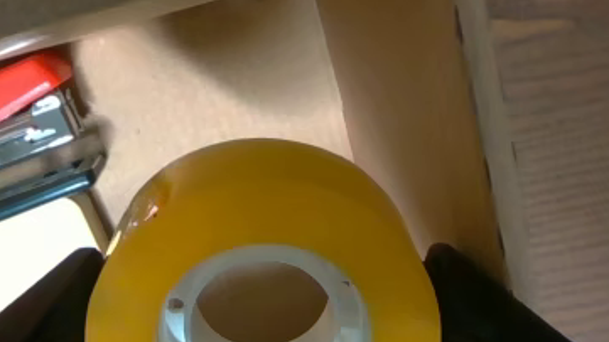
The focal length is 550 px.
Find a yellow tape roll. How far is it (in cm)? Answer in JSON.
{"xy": [257, 203], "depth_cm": 7.4}
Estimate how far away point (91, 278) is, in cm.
8.9
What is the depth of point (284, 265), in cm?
7.7
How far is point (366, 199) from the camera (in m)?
0.077
